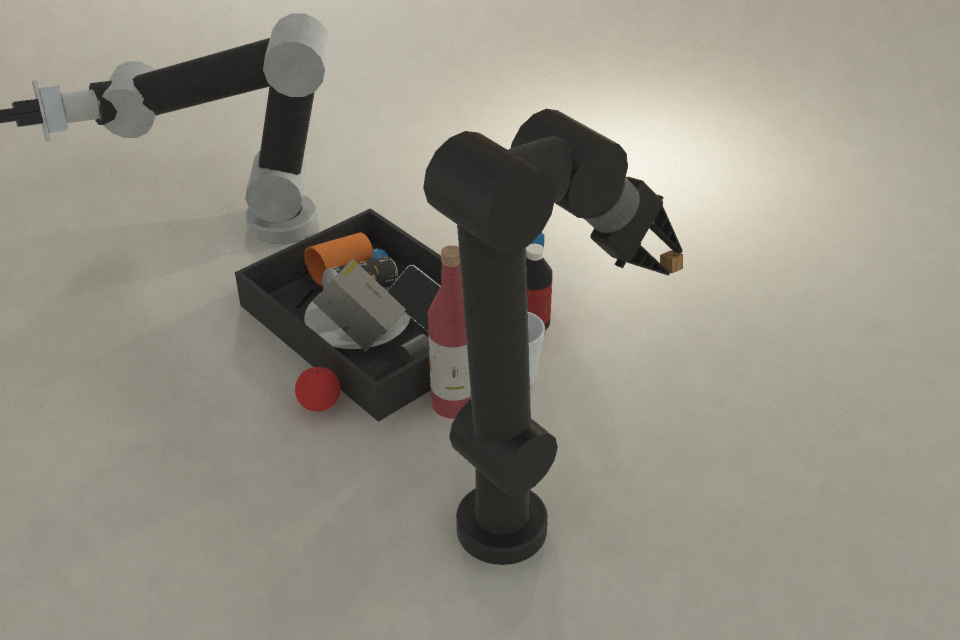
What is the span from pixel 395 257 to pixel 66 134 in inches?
35.21

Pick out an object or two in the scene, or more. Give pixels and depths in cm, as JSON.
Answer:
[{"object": "cylinder", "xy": [414, 348], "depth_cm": 186.1}, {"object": "box", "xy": [359, 305], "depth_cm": 181.6}]

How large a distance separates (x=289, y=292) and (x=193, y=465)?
43.5cm

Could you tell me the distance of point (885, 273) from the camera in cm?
207.6

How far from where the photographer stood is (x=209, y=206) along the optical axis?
225.4 cm

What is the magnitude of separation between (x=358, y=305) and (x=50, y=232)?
75.4 cm

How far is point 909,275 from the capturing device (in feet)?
6.796

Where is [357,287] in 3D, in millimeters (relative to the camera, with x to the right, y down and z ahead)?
(-200, -53, 1828)

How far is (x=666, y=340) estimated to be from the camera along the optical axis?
192.9 cm

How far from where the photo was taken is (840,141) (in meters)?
2.449

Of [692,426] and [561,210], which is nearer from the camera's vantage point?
[692,426]

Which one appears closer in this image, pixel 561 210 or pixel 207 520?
pixel 207 520

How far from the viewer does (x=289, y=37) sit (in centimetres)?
191.1

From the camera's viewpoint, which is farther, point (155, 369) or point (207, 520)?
point (155, 369)

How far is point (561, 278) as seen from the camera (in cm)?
206.6

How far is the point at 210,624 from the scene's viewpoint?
148.1 centimetres

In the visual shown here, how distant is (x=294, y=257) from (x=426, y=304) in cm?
27.3

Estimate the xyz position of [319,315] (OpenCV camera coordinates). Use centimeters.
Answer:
(-28.2, -0.8, 196.2)
